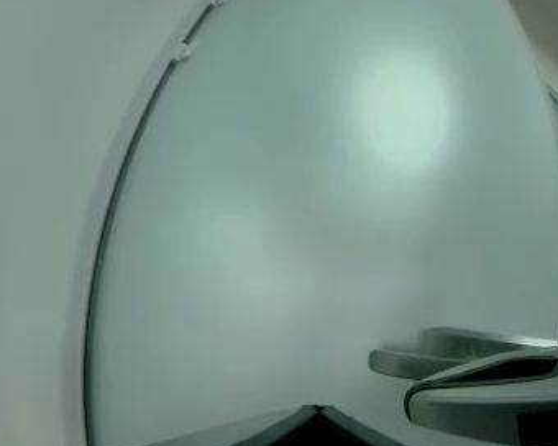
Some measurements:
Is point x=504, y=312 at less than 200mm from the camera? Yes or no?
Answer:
No.
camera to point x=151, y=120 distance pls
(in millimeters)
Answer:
~683mm.
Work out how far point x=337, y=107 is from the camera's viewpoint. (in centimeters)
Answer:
~71.4cm.
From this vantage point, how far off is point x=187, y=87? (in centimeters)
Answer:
~72.2cm.
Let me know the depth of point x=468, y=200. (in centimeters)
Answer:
~62.9cm.
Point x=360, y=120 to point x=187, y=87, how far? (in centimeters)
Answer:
~50.3cm.
